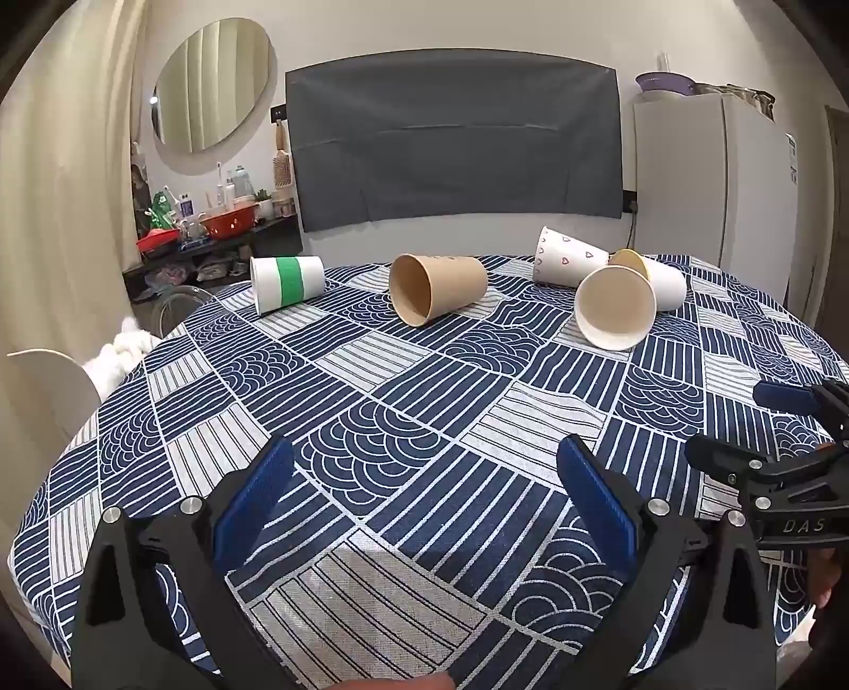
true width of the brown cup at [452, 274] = 5.8 cm
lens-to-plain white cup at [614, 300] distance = 25.0 cm
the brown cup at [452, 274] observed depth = 30.2 cm
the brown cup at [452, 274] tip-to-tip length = 9.8 cm
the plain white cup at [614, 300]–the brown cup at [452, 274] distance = 15.2 cm
